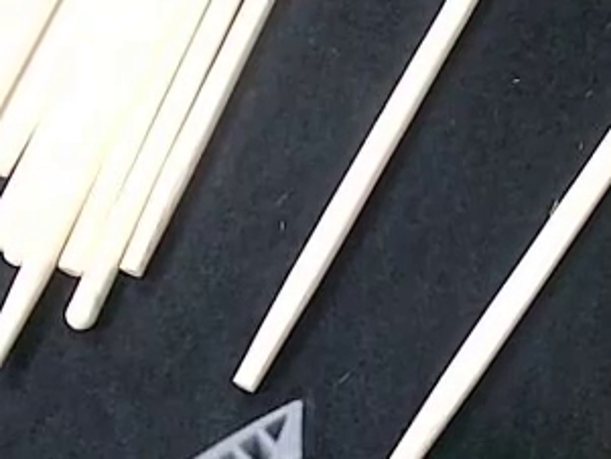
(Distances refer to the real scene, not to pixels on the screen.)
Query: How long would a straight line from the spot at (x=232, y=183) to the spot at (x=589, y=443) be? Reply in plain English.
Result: Best guess: 8.4 cm.
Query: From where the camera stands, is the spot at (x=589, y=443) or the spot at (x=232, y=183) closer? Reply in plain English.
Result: Should be the spot at (x=589, y=443).
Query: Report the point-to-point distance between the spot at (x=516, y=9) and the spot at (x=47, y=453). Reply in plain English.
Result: It comes to 12.7 cm.
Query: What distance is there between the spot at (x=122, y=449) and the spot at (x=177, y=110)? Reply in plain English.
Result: roughly 6.9 cm
